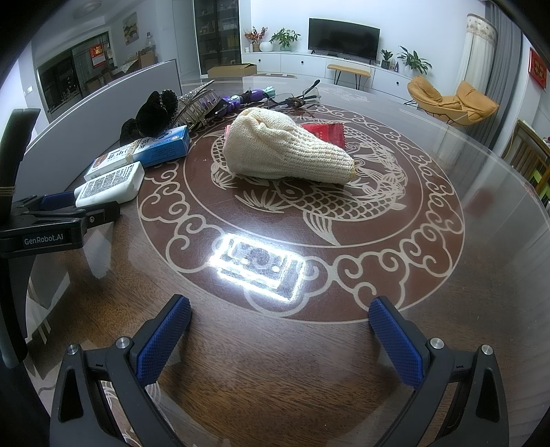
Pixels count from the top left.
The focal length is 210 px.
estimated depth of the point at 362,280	5 in
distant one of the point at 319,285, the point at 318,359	the point at 319,285
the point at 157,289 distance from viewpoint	5 in
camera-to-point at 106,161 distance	7 in
